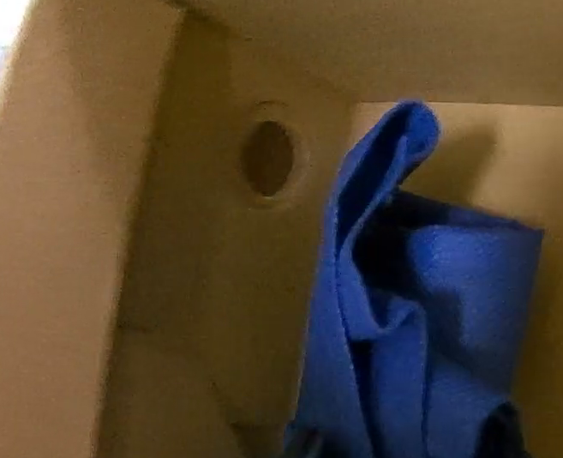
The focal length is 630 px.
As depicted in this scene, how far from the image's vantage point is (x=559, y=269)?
0.122m

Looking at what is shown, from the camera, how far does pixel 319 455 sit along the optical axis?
11.5 centimetres

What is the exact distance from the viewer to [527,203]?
0.130 meters

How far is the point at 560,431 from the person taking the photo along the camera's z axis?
0.382 ft

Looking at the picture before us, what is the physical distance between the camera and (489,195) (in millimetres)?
137
